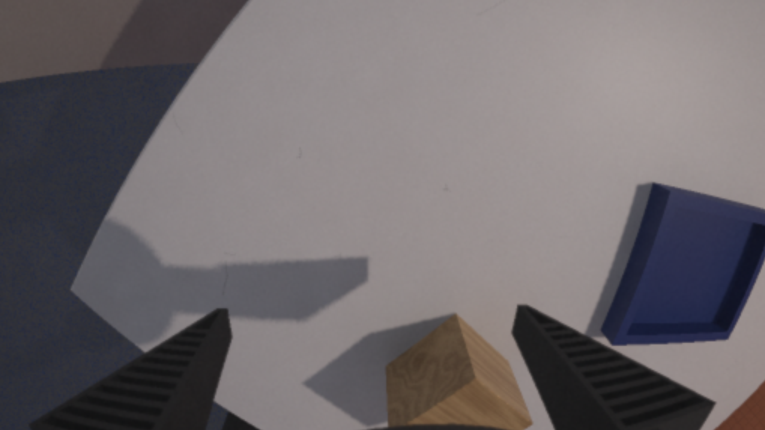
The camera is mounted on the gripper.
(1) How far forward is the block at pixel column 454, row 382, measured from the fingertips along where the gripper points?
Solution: 1.8 cm
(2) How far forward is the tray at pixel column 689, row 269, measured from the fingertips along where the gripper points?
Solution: 5.2 cm
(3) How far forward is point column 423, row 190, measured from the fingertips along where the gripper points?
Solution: 6.4 cm
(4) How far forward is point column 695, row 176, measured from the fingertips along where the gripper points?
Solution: 5.5 cm
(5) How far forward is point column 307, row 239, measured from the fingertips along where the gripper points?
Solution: 6.7 cm
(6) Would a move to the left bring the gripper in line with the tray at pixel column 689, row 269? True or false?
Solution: false
